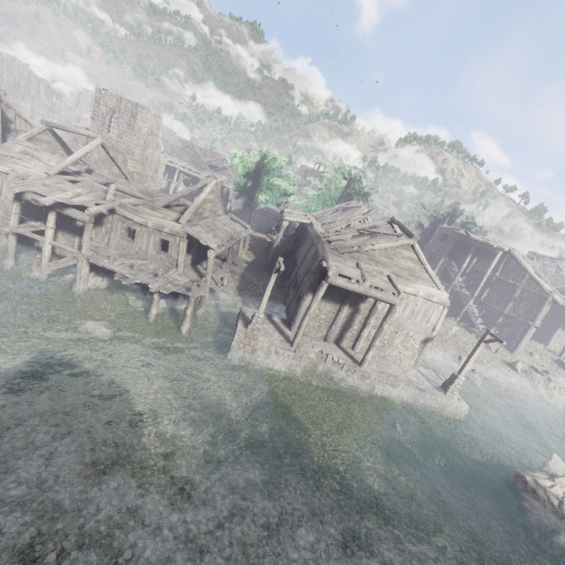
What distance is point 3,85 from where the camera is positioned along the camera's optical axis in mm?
48344

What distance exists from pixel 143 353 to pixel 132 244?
26.3 ft

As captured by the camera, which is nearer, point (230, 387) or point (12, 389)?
point (12, 389)

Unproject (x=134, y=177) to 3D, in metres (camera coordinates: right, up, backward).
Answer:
(-17.31, 12.24, -33.06)

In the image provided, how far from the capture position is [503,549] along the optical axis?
35.9 feet

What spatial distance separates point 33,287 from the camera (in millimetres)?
16562

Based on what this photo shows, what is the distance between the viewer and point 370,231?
19094mm

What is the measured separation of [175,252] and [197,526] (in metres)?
14.6

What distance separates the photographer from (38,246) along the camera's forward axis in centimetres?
1955

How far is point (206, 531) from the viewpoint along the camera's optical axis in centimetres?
832

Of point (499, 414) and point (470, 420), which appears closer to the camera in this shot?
point (470, 420)

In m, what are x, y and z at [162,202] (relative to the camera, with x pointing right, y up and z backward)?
(-8.63, 5.76, -20.38)

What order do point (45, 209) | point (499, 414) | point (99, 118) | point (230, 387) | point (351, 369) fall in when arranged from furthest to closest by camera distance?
1. point (99, 118)
2. point (499, 414)
3. point (45, 209)
4. point (351, 369)
5. point (230, 387)

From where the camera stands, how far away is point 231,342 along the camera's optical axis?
16812mm

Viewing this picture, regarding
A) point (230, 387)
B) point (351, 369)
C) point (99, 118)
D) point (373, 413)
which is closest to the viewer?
point (230, 387)

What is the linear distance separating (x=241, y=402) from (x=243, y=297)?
34.4 ft

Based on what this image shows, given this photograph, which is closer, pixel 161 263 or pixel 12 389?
pixel 12 389

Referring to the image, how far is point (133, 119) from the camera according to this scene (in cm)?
3025

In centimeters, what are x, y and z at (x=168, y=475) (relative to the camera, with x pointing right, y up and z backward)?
(-384, -647, -948)

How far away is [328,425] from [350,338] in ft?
22.7

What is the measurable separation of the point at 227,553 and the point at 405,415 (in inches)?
495

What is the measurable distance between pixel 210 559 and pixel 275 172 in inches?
1416

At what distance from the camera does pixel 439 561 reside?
970 centimetres
